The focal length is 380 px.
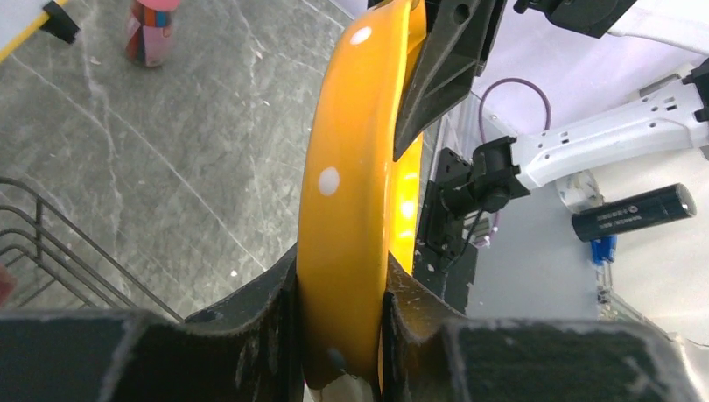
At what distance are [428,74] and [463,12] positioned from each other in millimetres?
34

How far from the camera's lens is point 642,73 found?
0.655m

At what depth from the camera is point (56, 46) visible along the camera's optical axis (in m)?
0.382

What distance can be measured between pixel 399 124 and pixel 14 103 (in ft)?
1.212

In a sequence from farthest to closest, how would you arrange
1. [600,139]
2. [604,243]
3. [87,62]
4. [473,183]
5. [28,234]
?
[604,243]
[473,183]
[600,139]
[87,62]
[28,234]

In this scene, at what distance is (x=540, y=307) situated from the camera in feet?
2.228

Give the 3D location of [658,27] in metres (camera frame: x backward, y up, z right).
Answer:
(-0.284, 0.133, 0.234)

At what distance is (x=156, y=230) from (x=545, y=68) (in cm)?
70.4

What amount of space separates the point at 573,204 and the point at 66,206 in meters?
0.922

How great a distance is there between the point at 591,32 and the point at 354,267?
29.5cm

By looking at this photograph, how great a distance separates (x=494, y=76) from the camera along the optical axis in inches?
29.46

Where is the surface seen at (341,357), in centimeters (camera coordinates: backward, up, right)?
(-9.5, -3.9, -0.3)

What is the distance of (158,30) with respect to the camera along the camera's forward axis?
1.241 feet

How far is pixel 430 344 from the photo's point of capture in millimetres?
41

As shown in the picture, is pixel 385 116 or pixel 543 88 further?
pixel 543 88

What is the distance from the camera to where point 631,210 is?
75.1cm

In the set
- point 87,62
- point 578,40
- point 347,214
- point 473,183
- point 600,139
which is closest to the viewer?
point 347,214

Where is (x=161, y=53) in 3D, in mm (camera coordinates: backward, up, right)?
(-413, 161, -211)

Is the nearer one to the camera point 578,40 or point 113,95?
point 113,95

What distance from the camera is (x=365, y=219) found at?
8.9cm

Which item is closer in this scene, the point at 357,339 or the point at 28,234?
the point at 357,339

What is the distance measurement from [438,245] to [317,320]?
0.500 meters

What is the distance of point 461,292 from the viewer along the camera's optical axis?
0.578 metres
